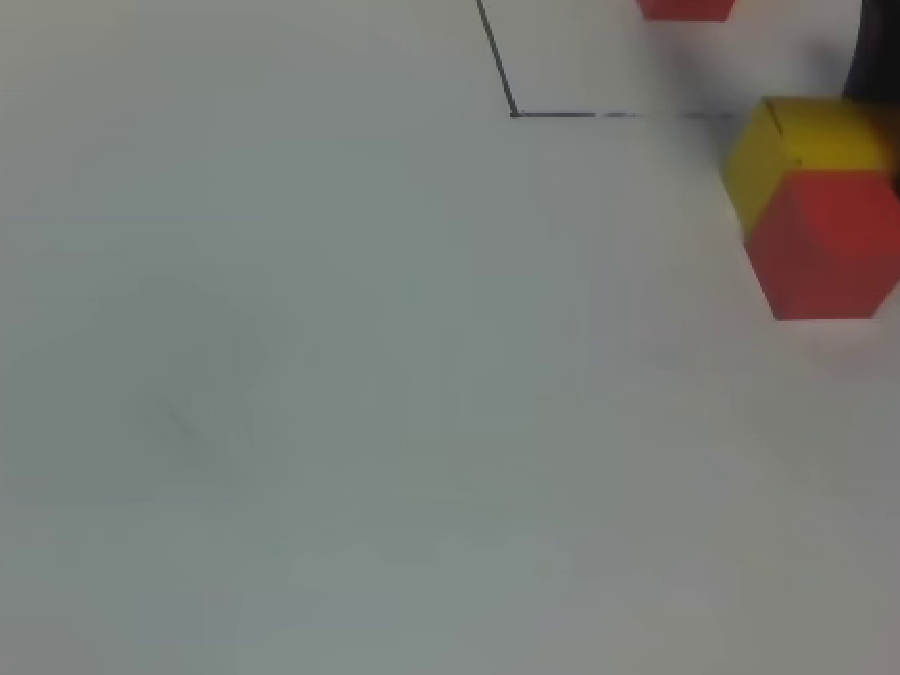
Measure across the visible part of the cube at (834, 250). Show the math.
Actual size ≈ 5.3 cm
Endpoints: (834, 171), (834, 317)
Size in pixels = 317 - 171 = 146 px
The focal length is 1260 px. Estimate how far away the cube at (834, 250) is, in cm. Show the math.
Depth = focal length × actual size / size in pixels = 1260 × 5.3 / 146 = 45.7 cm
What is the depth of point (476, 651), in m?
0.384
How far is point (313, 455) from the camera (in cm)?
41.8
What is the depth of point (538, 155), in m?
0.511
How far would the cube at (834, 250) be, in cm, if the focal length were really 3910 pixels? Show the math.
Depth = focal length × actual size / size in pixels = 3910 × 5.3 / 146 = 141.9 cm
